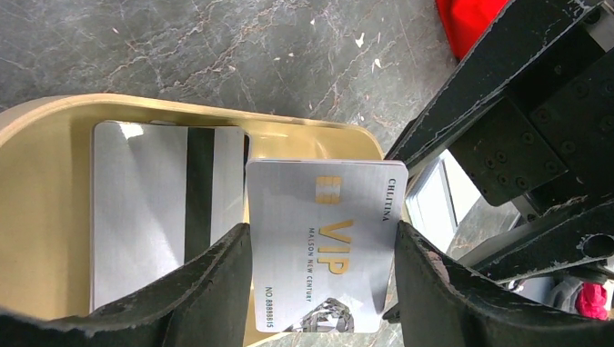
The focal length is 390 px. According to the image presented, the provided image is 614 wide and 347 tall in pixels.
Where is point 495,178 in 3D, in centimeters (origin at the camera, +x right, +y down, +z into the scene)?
(8.6, 0.2, 17.5)

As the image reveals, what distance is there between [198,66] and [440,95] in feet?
0.353

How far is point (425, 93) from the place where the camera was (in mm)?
335

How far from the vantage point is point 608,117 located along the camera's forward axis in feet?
0.410

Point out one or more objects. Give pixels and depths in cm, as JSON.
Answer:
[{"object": "silver credit card marked VIP", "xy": [324, 206], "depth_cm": 13.6}, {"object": "beige tray", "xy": [18, 188], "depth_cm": 13.7}]

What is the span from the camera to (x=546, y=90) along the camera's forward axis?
138mm

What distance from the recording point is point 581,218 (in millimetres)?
124

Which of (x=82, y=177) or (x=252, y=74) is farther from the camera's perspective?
(x=252, y=74)

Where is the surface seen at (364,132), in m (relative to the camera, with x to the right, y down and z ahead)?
(0.032, -0.023, 0.215)

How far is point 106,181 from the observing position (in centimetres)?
14.6

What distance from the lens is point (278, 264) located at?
0.493ft

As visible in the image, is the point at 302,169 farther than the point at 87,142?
No

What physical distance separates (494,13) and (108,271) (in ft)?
1.131

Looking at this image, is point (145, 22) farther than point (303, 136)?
No

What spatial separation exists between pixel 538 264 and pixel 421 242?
0.169ft

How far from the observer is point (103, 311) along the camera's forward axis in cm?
7.3

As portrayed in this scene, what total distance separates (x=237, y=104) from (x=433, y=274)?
0.140 metres

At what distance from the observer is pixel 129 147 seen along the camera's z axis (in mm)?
150
